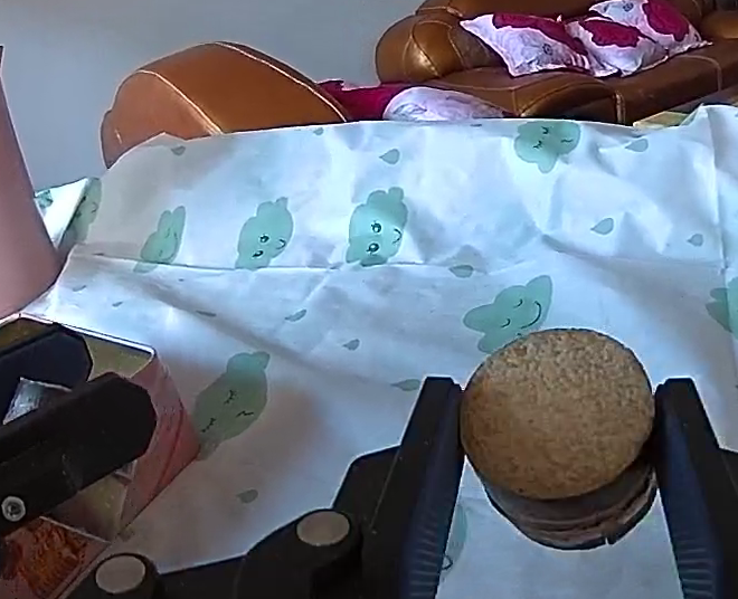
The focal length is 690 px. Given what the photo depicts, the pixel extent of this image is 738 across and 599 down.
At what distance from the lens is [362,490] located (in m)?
0.097

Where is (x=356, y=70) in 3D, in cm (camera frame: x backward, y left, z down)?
(-280.3, 8.0, -95.4)

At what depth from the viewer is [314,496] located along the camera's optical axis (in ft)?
0.853

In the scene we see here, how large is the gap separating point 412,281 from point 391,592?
33.3 centimetres

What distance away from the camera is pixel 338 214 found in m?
0.475

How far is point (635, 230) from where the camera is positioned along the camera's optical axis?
372 millimetres

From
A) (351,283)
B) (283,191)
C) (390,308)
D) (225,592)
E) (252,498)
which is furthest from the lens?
(283,191)

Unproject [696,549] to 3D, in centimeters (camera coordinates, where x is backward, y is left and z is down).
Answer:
(-7.8, -4.0, 3.4)

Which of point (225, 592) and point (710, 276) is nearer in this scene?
point (225, 592)

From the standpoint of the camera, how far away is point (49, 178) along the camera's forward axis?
7.580 feet

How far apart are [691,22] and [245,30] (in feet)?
7.190

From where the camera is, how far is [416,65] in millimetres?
2592

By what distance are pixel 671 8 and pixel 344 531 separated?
3.433 metres

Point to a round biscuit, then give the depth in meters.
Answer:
[559,441], 0.107 meters

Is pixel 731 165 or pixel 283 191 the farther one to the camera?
pixel 283 191

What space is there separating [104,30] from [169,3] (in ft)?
0.886

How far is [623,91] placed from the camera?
231.6cm

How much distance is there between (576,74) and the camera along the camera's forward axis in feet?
7.732
